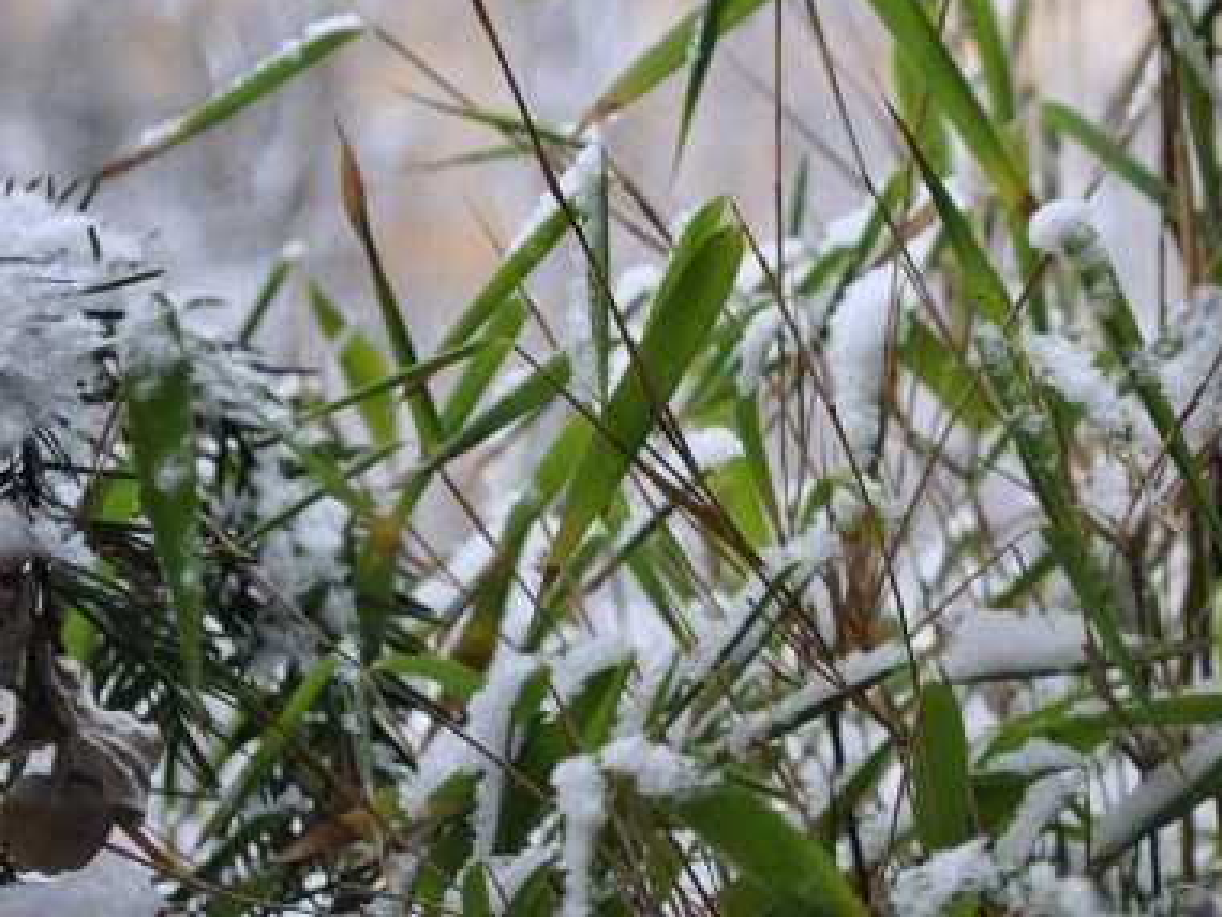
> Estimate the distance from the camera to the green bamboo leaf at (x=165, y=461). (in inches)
It's about 29.6 inches away.
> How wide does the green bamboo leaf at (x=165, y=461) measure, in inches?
Roughly 0.5 inches.
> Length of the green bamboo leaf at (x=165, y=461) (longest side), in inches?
3.5 inches or so.
